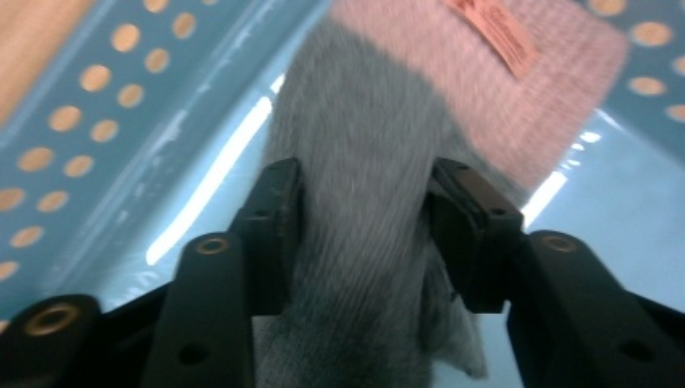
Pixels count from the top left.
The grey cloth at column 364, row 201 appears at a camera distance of 0.104 meters.
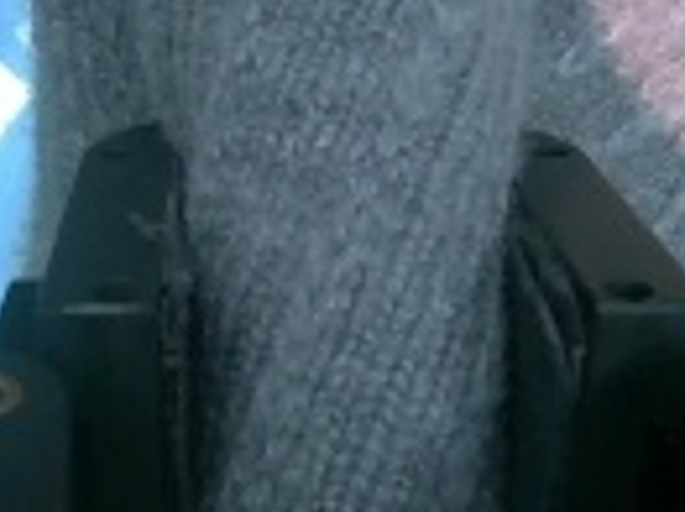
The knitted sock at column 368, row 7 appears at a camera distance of 0.090 meters.
